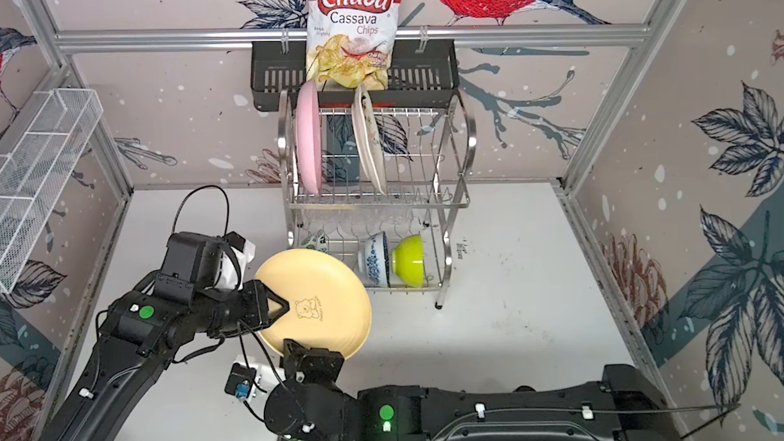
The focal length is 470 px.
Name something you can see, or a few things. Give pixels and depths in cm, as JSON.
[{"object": "white floral plate", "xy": [365, 113], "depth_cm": 86.3}, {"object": "pink plate", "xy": [307, 120], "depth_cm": 71.3}, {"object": "red cassava chips bag", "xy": [352, 8], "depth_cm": 84.1}, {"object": "lime green bowl", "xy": [408, 259], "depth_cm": 94.1}, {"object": "white wire mesh shelf", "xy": [12, 196], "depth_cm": 78.4}, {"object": "blue white floral bowl", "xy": [377, 262], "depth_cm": 91.2}]
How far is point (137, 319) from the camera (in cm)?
49.9
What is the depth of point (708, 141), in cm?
81.4
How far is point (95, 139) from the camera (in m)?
1.133
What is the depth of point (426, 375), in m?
0.917
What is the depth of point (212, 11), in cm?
93.5
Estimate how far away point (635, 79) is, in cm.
101.1
